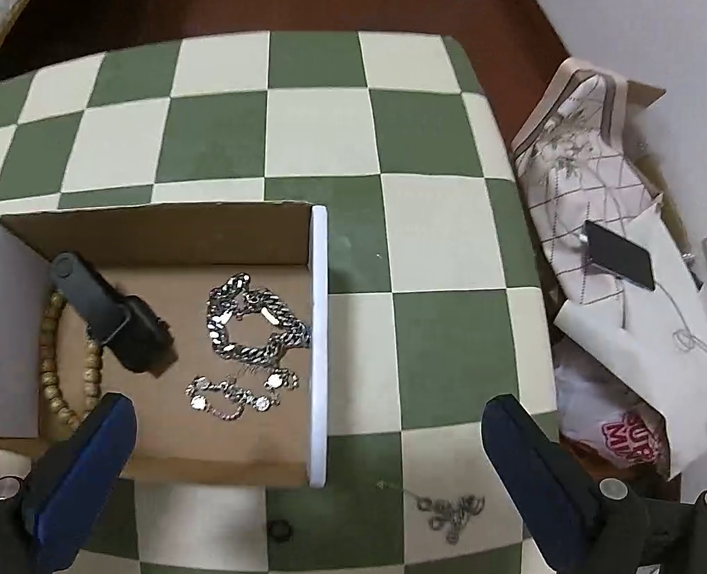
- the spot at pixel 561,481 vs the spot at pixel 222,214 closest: the spot at pixel 561,481
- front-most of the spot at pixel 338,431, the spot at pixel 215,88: the spot at pixel 338,431
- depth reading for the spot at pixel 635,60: 65.4 centimetres
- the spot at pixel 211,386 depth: 21.6 centimetres
